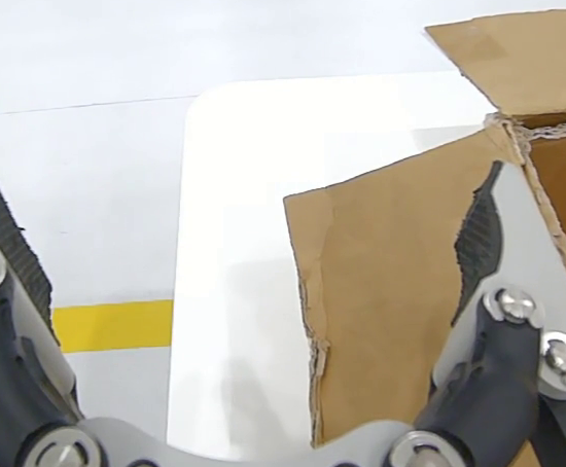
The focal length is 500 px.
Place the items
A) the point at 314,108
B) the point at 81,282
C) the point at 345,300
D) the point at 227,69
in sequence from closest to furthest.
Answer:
the point at 345,300 → the point at 314,108 → the point at 81,282 → the point at 227,69

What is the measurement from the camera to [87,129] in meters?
1.277

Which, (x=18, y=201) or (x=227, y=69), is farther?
(x=227, y=69)

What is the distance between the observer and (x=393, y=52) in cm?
144.5

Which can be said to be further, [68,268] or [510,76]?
[68,268]

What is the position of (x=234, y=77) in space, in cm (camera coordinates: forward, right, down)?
(137.9, -13.9, -44.8)

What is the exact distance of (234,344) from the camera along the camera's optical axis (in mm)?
348

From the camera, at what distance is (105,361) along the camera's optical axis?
1.006 metres

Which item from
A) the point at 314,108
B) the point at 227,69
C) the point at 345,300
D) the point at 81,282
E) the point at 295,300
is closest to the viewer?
the point at 345,300

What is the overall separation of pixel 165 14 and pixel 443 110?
1333 mm

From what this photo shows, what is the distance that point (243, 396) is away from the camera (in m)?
0.333

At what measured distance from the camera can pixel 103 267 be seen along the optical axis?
1.095 meters

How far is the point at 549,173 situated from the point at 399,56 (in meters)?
1.273

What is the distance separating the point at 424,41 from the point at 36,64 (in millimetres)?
1203

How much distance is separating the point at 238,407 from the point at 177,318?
2.81 inches

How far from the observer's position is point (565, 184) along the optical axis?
30.0 centimetres

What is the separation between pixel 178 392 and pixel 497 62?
0.282 metres

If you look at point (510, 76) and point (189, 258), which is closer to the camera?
point (510, 76)

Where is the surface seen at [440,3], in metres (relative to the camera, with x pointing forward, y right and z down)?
(1.562, 0.527, -0.751)

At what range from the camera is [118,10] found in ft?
5.005

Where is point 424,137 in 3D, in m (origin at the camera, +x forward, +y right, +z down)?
(0.442, 0.126, -0.085)

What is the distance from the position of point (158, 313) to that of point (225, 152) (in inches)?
27.69

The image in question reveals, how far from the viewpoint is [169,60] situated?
1.413 metres
